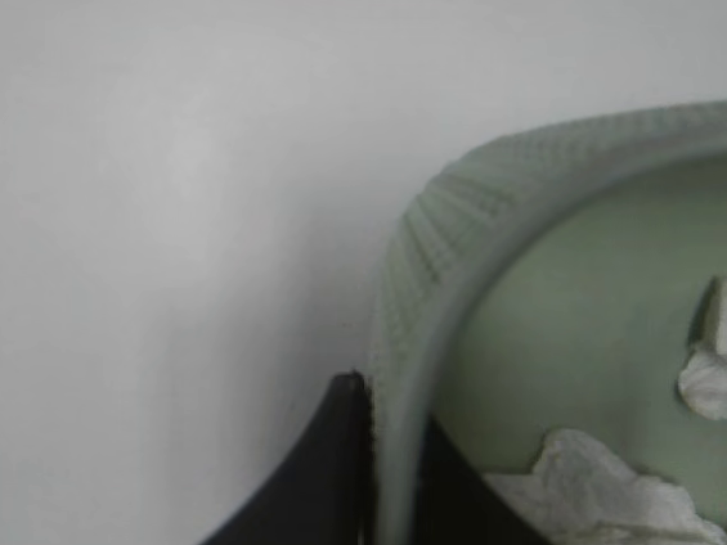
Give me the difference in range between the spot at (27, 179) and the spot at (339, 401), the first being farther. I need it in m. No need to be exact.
Depth difference is 0.12 meters.
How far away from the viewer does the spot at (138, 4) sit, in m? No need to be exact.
Estimated at 0.23 meters.
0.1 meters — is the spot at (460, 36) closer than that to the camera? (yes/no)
No
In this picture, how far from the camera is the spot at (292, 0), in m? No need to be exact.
Its depth is about 0.23 meters.
